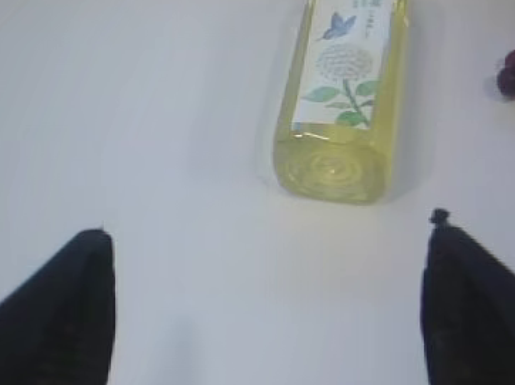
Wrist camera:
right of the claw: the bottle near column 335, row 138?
Yes.

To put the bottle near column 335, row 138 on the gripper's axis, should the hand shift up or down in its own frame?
Down.

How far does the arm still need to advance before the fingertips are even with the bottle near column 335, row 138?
0.207 meters.

